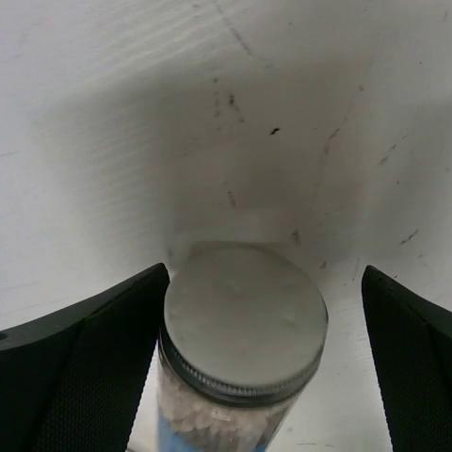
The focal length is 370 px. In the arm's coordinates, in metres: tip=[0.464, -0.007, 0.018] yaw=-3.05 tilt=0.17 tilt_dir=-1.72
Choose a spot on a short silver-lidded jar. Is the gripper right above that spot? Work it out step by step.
Short silver-lidded jar: pixel (243, 331)
Where the gripper would land: (264, 272)
Gap right in the picture ≈ -0.006 m
Gap up in the picture ≈ 0.009 m, ignoring height (the point only appears below the landing spot because of the viewpoint)
Picture right, in the arm's axes = (cos(yaw), sin(yaw)) = (cos(-3.05), sin(-3.05)) = (-0.996, -0.091)
Picture up, in the arm's axes = (-sin(yaw), cos(yaw)) = (0.091, -0.996)
Move = gap right × picture right + gap up × picture up = -0.006 × (-0.996, -0.091) + 0.009 × (0.091, -0.996) = (0.007, -0.008) m
Goal = tip + move = (0.464, -0.007) + (0.007, -0.008) = (0.471, -0.015) m
Distance to move = √(0.007² + (-0.008)²) = 0.011 m
Lined up (within 0.02 m)? 0.011 < 0.02, so yes
